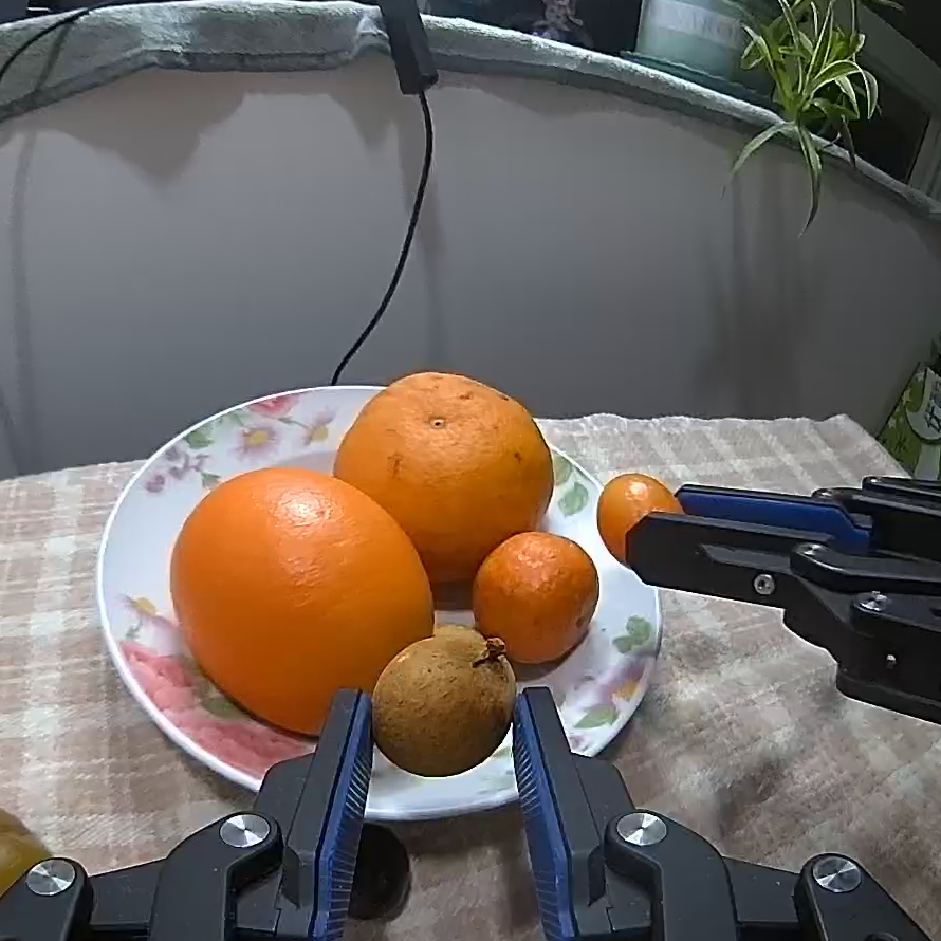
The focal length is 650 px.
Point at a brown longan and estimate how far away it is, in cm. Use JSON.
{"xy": [443, 705], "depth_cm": 11.1}
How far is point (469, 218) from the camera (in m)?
0.39
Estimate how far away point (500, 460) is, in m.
0.20
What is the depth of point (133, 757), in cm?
16.6
